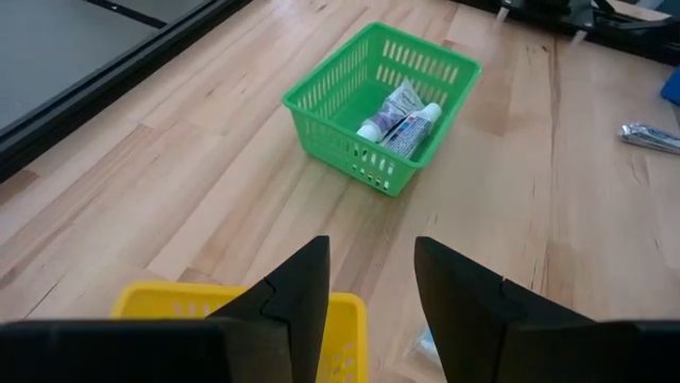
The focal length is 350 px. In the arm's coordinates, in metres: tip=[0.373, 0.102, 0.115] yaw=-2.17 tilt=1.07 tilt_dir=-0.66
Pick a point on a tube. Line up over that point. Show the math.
Tube: at (402, 102)
Spot straight below the gripper: (348, 332)
Gap right in the image ≈ 0.052 m
Gap up in the image ≈ 0.212 m
Image right, in the arm's axes = (cos(yaw), sin(yaw)) = (cos(-2.17), sin(-2.17)) = (-0.564, -0.826)
Image up, in the arm's axes = (-sin(yaw), cos(yaw)) = (0.826, -0.564)
Move = gap right × image right + gap up × image up = 0.052 × (-0.564, -0.826) + 0.212 × (0.826, -0.564) = (0.146, -0.163) m
New position = tip + move = (0.373, 0.102) + (0.146, -0.163) = (0.519, -0.061) m
Distance to move = √(0.146² + (-0.163)²) = 0.219 m
Lined up before moving (within 0.02 m)? 0.219 ≥ 0.02, so no
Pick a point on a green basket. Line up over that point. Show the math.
Green basket: at (336, 97)
Spot straight below the gripper: (348, 332)
Gap right in the image ≈ -0.008 m
Gap up in the image ≈ 0.209 m
Image right, in the arm's axes = (cos(yaw), sin(yaw)) = (cos(-2.17), sin(-2.17)) = (-0.564, -0.826)
Image up, in the arm's axes = (-sin(yaw), cos(yaw)) = (0.826, -0.564)
Move = gap right × image right + gap up × image up = -0.008 × (-0.564, -0.826) + 0.209 × (0.826, -0.564) = (0.177, -0.111) m
New position = tip + move = (0.373, 0.102) + (0.177, -0.111) = (0.550, -0.009) m
Distance to move = √(0.177² + (-0.111)²) = 0.209 m
Lined up before moving (within 0.02 m)? 0.209 ≥ 0.02, so no
